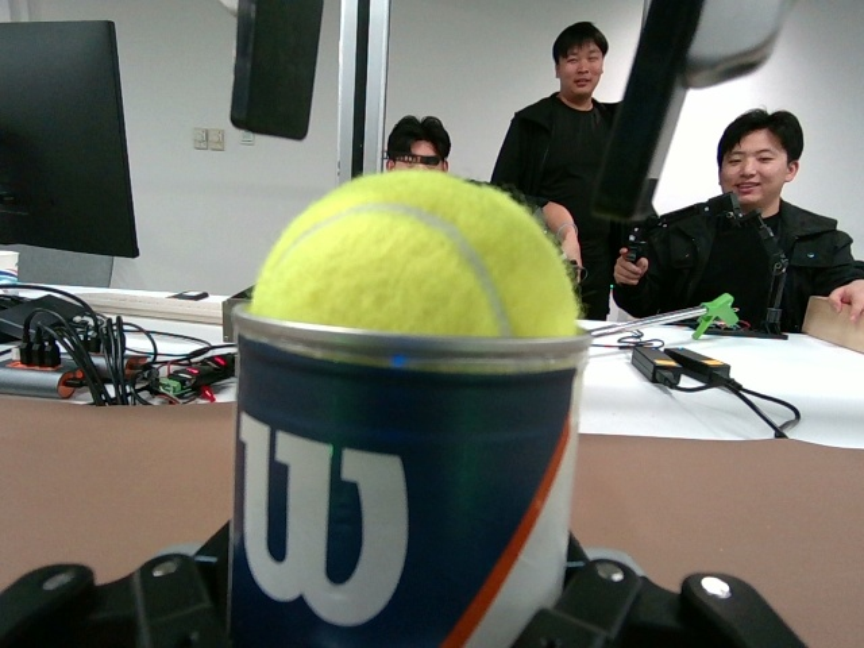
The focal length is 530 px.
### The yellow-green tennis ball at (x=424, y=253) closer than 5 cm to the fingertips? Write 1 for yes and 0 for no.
0

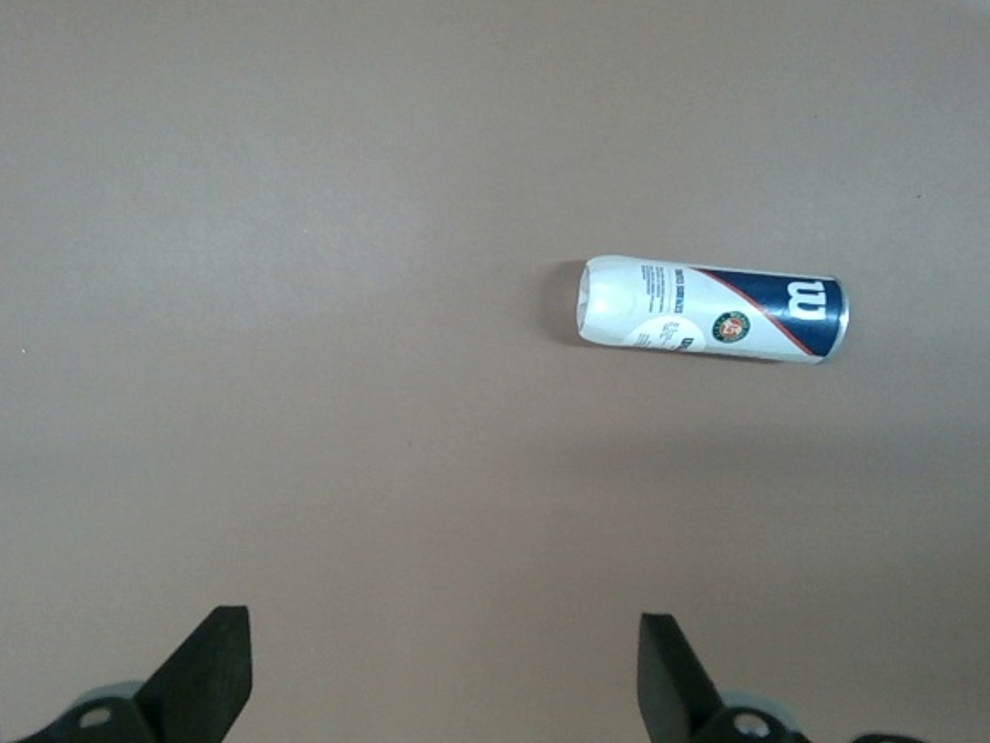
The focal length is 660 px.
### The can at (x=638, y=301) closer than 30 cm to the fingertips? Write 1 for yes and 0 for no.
0

